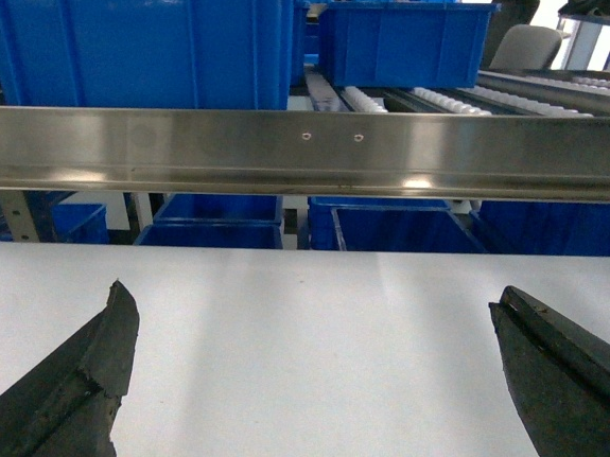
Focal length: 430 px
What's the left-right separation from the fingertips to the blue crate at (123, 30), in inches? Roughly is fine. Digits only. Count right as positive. -7
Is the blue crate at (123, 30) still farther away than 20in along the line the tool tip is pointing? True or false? false
